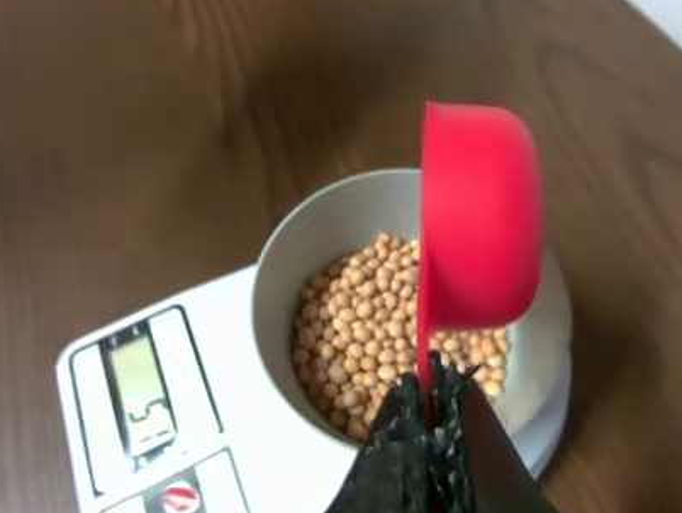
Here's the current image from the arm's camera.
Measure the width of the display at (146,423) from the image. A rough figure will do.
22 millimetres.
